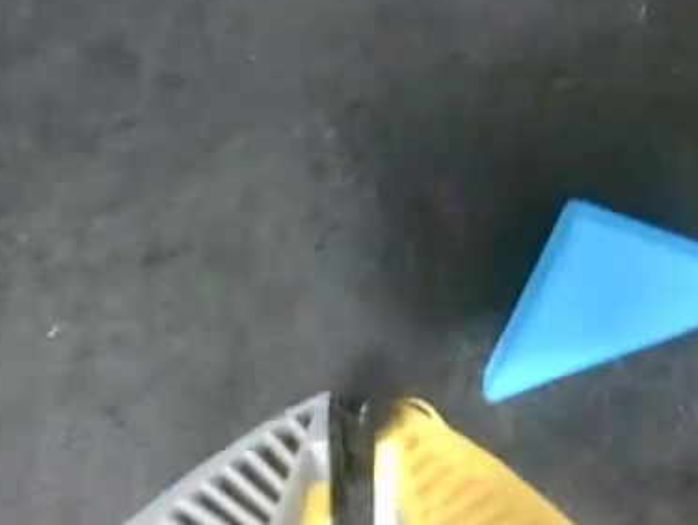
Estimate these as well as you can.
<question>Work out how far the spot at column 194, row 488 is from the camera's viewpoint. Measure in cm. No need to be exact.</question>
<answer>approx. 11 cm</answer>
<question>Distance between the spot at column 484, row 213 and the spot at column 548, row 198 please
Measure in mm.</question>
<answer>approx. 10 mm</answer>
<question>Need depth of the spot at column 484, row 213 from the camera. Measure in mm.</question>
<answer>approx. 129 mm</answer>
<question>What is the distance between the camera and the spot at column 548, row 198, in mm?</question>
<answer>approx. 128 mm</answer>
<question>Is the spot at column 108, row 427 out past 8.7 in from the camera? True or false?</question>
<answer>false</answer>
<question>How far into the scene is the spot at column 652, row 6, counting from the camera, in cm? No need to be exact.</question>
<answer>approx. 12 cm</answer>
